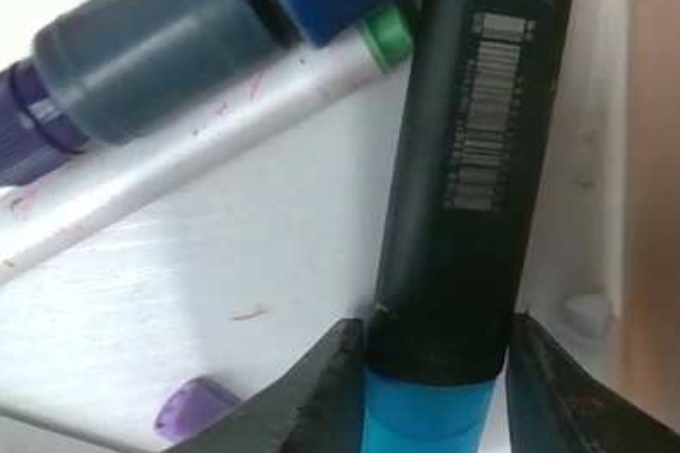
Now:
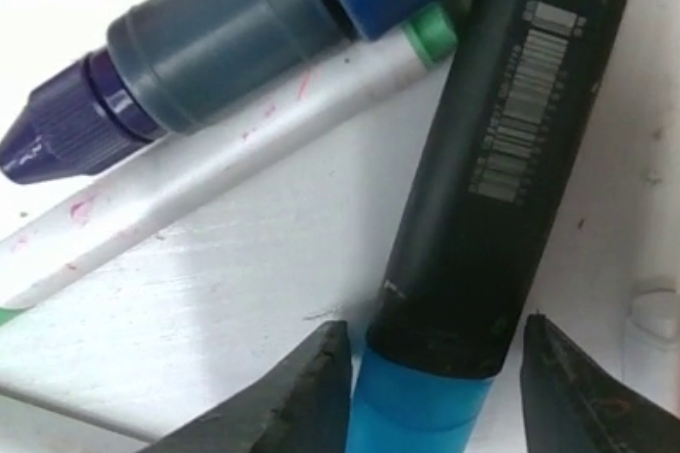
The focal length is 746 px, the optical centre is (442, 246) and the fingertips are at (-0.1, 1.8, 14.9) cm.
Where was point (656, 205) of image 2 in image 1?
[587, 209]
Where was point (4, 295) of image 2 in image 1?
out of view
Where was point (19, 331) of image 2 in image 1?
out of view
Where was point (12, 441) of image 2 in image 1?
out of view
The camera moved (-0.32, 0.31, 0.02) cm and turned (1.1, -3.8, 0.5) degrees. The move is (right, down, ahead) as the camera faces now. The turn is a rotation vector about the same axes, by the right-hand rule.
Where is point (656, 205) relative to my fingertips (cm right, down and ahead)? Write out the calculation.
In image 1: (587, 209)
Lens distortion: small, but the parallax is too slight for a reliable depth
Depth by eye ≈ 14.7 cm
Right of the camera = (x - centre x) * depth / focal length = (656 - 442) * 14.7 / 746 = 4.2 cm
Down from the camera = (y - centre y) * depth / focal length = (205 - 246) * 14.7 / 746 = -0.8 cm
Offset = (right, down, depth) - fingertips = (4.2, -0.8, 14.7) - (-0.1, 1.8, 14.9) = (4.3, -2.6, -0.2) cm
Would closing now pinch that exact spot? no
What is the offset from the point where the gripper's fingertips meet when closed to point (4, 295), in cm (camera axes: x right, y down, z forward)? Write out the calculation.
In image 1: out of view, so can't triangulate
Depth by eye ≈ 13.4 cm
Right of the camera = (x - centre x) * depth / focal length = (4 - 442) * 13.4 / 746 = -7.9 cm
Down from the camera = (y - centre y) * depth / focal length = (295 - 246) * 13.4 / 746 = 0.9 cm
Offset = (right, down, depth) - fingertips = (-7.9, 0.9, 13.4) - (-0.1, 1.8, 14.9) = (-7.8, -0.9, -1.5) cm
Would closing now pinch that exact spot? no
